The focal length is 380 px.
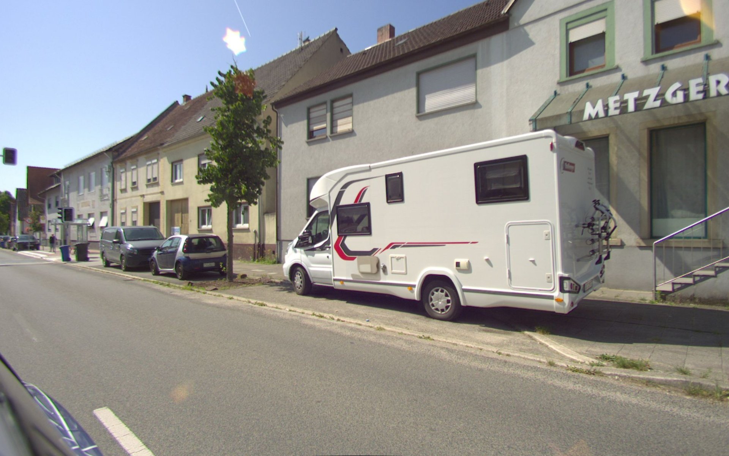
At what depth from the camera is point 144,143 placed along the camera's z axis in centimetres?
3107

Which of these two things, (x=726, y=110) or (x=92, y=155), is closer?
(x=726, y=110)

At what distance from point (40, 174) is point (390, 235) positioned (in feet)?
247

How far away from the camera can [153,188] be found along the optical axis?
2649 centimetres

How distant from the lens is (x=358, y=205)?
733cm

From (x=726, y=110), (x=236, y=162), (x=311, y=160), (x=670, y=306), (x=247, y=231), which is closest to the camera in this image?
(x=670, y=306)

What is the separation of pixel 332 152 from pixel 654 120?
10.0 metres

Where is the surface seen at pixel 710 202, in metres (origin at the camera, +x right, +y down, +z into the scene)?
(7.21, -0.48, 7.77)

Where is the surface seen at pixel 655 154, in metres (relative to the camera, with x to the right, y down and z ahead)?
(6.54, -1.56, 8.36)

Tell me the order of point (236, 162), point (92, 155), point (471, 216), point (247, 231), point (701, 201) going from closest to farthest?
point (471, 216), point (701, 201), point (236, 162), point (247, 231), point (92, 155)

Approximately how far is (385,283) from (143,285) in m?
8.98

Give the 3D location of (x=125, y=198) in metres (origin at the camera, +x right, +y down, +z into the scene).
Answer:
(-18.50, -2.16, 30.06)

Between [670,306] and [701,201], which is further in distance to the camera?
[701,201]

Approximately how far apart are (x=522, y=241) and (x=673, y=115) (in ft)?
18.4

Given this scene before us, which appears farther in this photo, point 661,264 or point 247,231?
point 247,231

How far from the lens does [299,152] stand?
16.2m

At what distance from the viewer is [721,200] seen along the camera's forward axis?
7.45 metres

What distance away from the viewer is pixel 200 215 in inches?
876

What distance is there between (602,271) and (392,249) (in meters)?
3.48

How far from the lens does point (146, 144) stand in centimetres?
3021

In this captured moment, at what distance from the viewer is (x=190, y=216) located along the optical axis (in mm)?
22716

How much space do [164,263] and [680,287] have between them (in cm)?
1438

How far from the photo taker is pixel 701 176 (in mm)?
7927
